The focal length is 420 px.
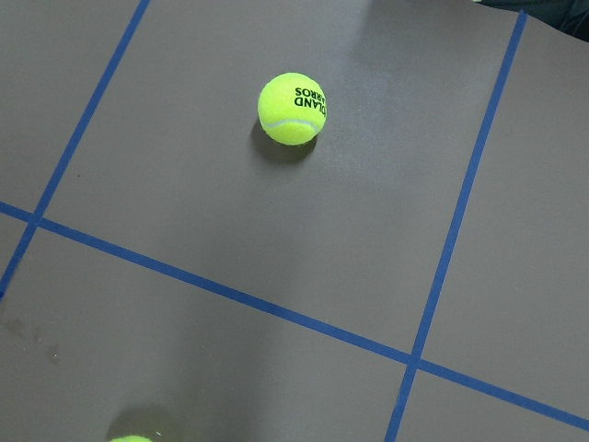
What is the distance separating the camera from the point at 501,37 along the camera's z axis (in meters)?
0.478

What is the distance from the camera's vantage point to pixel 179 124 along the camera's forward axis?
44.9 cm

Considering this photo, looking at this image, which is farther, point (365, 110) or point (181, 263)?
point (365, 110)

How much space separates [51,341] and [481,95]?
1.670 feet

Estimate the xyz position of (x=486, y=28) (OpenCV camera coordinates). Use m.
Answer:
(0.217, -0.217, 0.480)

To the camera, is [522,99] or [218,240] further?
[522,99]

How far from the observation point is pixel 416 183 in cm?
44.6

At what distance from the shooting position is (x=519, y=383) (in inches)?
16.29

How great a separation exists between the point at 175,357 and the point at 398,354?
21.6 centimetres

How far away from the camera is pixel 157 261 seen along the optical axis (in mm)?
422

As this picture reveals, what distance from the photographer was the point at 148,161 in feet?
1.445

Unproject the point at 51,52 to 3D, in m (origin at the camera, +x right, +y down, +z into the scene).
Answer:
(-0.264, -0.180, 0.458)

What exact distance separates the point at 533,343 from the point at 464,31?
34.3 cm

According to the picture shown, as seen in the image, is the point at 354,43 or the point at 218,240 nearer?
the point at 218,240

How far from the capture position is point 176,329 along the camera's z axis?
41.2 centimetres

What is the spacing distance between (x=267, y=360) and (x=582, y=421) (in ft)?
1.022

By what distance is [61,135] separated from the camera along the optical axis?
0.442 metres

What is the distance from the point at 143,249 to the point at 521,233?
387 mm

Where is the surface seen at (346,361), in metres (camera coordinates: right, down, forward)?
(0.050, 0.138, 0.412)

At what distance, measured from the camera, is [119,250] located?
16.67 inches

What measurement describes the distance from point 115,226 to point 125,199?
0.029 m
